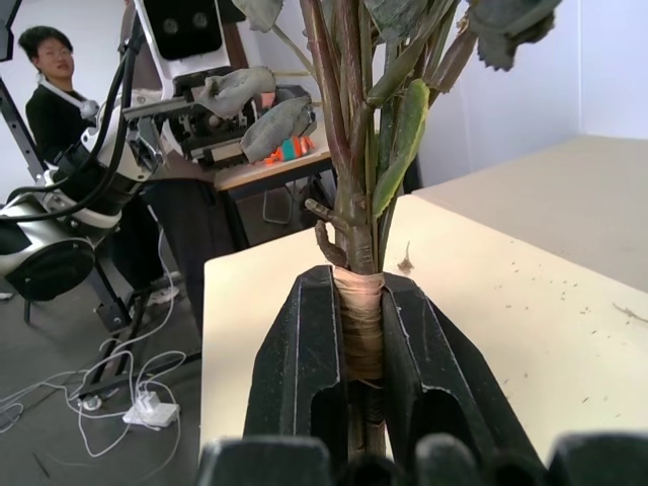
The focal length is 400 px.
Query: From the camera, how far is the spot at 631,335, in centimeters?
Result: That's 31.4 cm.
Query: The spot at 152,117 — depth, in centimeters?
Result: The spot at 152,117 sits about 23.9 cm away.
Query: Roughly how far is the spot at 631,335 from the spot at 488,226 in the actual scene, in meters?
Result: Roughly 0.263 m.
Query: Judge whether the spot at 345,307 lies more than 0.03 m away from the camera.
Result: Yes.
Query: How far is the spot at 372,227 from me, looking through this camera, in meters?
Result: Maybe 0.085 m.
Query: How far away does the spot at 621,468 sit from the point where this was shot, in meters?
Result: The spot at 621,468 sits about 0.044 m away.
